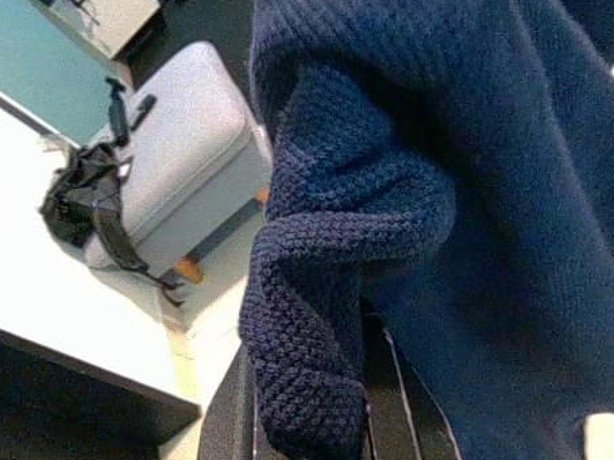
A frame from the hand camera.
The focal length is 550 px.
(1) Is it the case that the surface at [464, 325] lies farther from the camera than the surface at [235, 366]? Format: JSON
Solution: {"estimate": true}
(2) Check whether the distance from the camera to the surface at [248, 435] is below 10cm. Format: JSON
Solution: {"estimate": true}
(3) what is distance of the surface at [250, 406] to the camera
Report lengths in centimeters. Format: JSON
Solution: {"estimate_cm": 7.0}
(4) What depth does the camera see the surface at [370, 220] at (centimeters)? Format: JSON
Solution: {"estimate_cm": 7.0}
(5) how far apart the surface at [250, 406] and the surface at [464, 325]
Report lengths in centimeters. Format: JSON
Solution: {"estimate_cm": 5.6}
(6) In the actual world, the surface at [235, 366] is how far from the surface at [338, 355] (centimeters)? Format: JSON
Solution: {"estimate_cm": 1.5}
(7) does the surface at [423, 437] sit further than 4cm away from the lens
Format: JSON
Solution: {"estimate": true}
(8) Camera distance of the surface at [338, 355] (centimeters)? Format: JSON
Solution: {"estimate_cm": 7.0}
